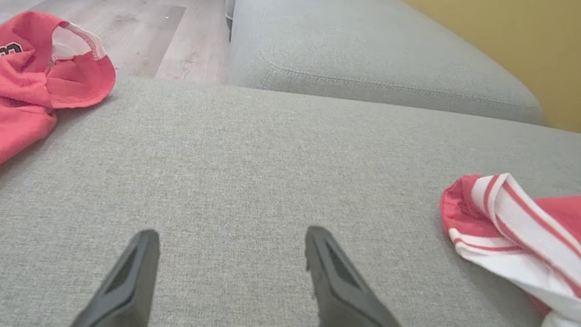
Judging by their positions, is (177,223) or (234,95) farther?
(234,95)

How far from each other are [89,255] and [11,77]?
18.7cm

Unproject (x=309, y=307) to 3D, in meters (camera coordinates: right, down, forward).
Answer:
(0.011, 0.077, 0.199)

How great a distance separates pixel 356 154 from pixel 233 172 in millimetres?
115

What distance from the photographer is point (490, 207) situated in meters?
0.245

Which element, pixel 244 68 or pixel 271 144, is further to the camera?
pixel 244 68

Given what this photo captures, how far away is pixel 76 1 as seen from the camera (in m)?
2.005

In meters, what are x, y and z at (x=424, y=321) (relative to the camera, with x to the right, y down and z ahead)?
(0.073, 0.086, 0.209)

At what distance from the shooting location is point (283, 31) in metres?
0.774

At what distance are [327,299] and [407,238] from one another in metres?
0.189

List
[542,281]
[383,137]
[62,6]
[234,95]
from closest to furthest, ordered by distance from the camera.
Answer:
[542,281] < [383,137] < [234,95] < [62,6]

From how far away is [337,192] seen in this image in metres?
0.285

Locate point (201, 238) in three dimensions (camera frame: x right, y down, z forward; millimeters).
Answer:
(-53, 45, 220)

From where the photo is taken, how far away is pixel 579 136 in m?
0.517

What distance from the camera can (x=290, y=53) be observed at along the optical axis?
2.285 feet

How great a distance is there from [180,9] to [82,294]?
2325 millimetres

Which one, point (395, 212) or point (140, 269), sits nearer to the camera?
point (140, 269)

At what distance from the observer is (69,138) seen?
0.921ft

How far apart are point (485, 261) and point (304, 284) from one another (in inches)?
4.29

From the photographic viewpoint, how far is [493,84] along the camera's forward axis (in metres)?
0.770

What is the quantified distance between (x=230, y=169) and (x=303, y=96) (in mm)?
192

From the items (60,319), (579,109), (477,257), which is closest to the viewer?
(60,319)

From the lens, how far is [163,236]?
0.706 feet
